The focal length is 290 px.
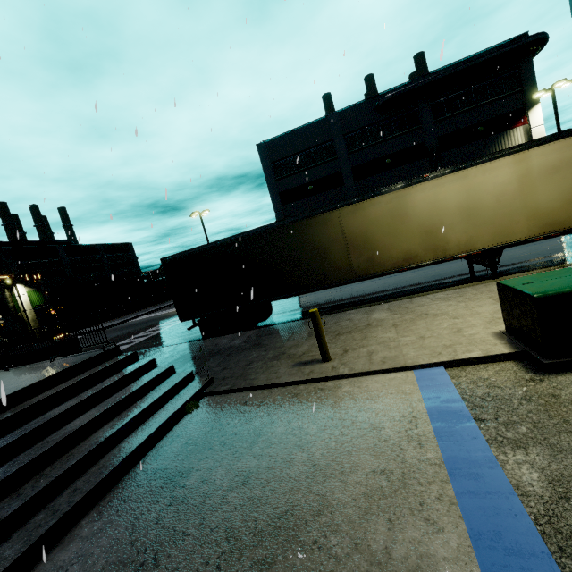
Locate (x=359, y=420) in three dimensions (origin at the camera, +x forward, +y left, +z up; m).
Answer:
(4.19, -1.08, -1.97)

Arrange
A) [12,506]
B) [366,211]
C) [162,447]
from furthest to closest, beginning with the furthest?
1. [366,211]
2. [162,447]
3. [12,506]

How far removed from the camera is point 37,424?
4.80 meters

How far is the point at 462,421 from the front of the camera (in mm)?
3617

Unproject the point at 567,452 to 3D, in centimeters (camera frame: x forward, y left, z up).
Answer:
(287, -282, -167)

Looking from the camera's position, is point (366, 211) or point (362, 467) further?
point (366, 211)

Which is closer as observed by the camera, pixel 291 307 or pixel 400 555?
pixel 400 555

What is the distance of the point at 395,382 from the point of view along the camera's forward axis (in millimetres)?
4953

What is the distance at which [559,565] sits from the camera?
2.05 m

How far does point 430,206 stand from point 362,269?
9.47 feet

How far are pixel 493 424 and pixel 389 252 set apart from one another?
684cm

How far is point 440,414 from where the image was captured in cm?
386

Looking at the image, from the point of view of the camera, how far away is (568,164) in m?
7.99

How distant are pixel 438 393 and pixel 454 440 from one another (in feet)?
3.35

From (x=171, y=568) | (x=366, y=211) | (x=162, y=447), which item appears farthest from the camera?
(x=366, y=211)

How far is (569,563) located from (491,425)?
1536 mm

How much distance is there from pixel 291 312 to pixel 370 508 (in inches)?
450

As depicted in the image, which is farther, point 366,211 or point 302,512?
point 366,211

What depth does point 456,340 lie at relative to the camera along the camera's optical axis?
224 inches

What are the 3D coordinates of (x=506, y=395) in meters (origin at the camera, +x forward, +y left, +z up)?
(3.93, -3.03, -1.51)

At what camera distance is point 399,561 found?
230 cm

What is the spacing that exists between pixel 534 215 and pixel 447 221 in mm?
2301

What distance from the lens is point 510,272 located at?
10.5 m
